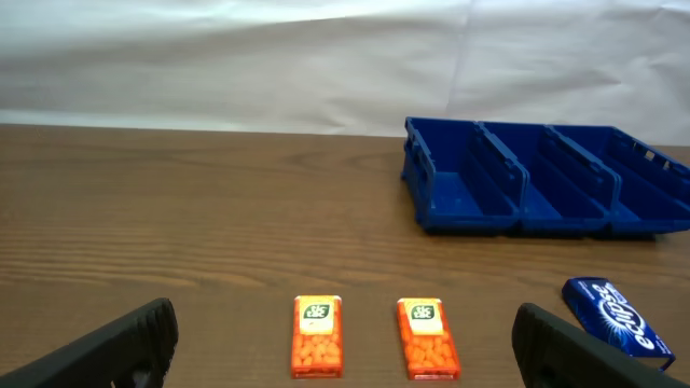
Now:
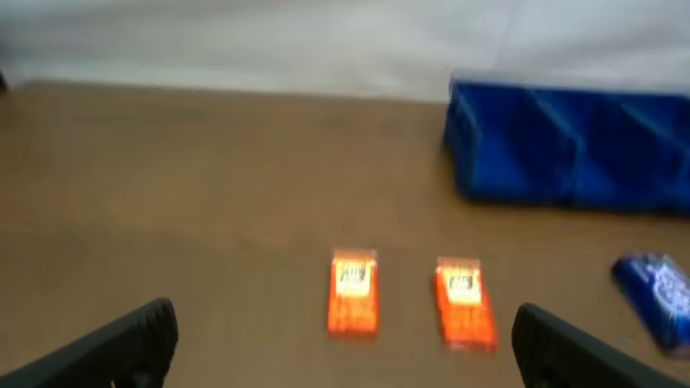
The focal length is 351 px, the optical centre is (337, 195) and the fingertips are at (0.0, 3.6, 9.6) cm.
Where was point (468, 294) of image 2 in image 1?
[430, 323]
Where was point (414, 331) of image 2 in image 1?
[379, 364]
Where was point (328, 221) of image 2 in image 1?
[291, 259]
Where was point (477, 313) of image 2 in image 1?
[439, 342]
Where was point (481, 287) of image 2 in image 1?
[442, 315]
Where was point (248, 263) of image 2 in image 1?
[209, 306]
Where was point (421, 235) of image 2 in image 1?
[383, 268]
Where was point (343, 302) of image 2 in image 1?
[307, 339]
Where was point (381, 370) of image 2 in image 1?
out of view
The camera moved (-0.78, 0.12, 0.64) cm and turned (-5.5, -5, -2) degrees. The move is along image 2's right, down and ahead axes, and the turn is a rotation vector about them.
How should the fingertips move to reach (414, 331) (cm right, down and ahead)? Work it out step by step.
In image 1: (379, 364)
Lens distortion: small, but the point shifts too little to triangulate reliably
Depth: about 26.1 cm
Right of the camera = (x - centre x) * depth / focal length = (414 - 337) * 26.1 / 351 = 5.7 cm
Down from the camera = (y - centre y) * depth / focal length = (331 - 195) * 26.1 / 351 = 10.1 cm
Offset = (right, down, depth) - fingertips = (5.7, 10.1, 26.1) - (0.0, 3.6, 9.6) = (5.7, 6.5, 16.5) cm
Is that point where the fingertips would close? no
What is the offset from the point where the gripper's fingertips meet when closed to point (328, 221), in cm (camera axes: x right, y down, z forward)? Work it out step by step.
In image 1: (291, 259)
Lens distortion: small
With the camera's turn undone = (291, 259) rotated by (5.5, 5, 2) degrees = (321, 223)
Shift in x = 321 - 328 = -7 px, too small to triangulate
Depth: about 35.2 cm
Right of the camera = (x - centre x) * depth / focal length = (328 - 337) * 35.2 / 351 = -0.9 cm
Down from the camera = (y - centre y) * depth / focal length = (221 - 195) * 35.2 / 351 = 2.6 cm
Offset = (right, down, depth) - fingertips = (-0.9, 2.6, 35.2) - (0.0, 3.6, 9.6) = (-0.9, -1.0, 25.6) cm
Is that point where the fingertips would close? no
